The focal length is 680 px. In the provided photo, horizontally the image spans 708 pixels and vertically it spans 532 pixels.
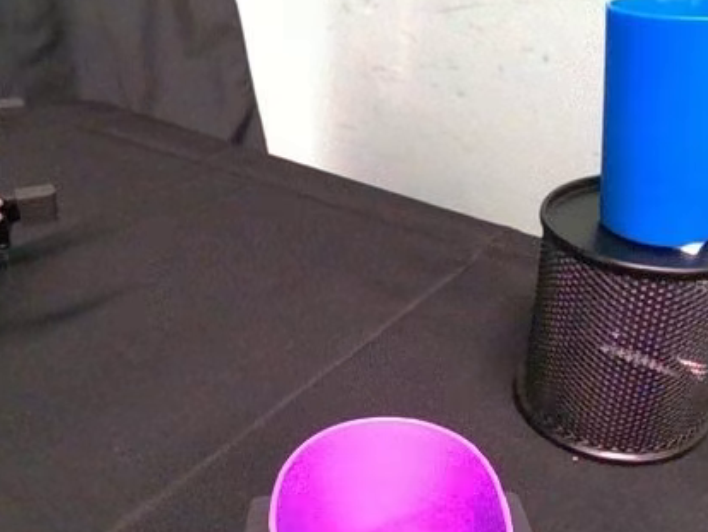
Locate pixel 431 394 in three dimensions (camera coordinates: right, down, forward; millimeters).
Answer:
(38, 64, 331)

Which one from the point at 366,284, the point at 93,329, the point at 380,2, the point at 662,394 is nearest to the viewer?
the point at 662,394

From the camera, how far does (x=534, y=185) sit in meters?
0.778

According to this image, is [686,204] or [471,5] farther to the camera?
[471,5]

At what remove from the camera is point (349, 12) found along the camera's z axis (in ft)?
2.842

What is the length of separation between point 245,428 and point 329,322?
9.4 cm

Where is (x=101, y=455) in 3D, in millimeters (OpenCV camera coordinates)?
(-116, 87, 301)

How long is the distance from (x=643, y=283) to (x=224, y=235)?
318 mm

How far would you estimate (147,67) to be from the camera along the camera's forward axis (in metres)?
0.858

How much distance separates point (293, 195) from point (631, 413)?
0.337 m

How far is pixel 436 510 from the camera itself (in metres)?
0.164

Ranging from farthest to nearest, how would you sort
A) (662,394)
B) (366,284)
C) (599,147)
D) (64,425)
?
1. (599,147)
2. (366,284)
3. (64,425)
4. (662,394)

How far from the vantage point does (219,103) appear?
898mm

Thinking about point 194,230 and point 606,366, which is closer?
point 606,366

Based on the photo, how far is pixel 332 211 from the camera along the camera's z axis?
1.700 feet

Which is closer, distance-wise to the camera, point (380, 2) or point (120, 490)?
point (120, 490)

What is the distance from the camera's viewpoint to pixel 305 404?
0.328m

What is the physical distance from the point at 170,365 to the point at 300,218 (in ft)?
0.610

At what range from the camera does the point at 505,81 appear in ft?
2.464

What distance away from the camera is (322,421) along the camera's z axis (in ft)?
1.037

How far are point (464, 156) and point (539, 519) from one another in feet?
2.027

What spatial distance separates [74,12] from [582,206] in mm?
716

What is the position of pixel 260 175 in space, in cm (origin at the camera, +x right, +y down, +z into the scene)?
(-8.0, -7.8, 58.4)
